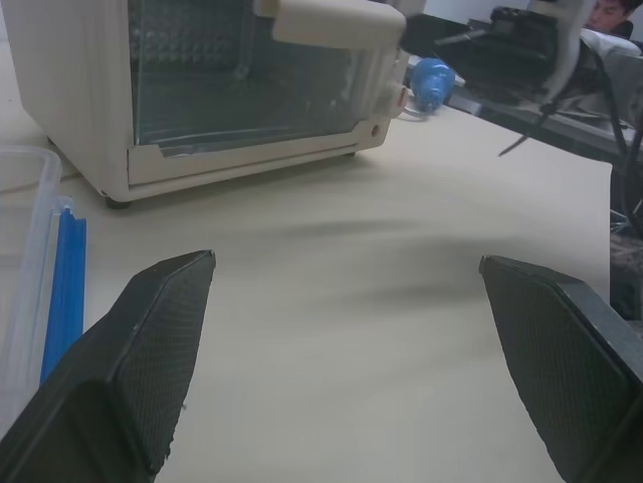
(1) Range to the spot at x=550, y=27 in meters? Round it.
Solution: 0.26
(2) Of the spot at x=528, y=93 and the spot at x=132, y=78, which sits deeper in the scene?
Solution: spot at x=528, y=93
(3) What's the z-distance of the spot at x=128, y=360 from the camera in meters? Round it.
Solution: 0.06
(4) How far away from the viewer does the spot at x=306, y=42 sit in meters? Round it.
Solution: 0.26
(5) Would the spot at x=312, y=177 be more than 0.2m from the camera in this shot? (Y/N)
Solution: Y
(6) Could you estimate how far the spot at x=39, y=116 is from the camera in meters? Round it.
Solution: 0.33
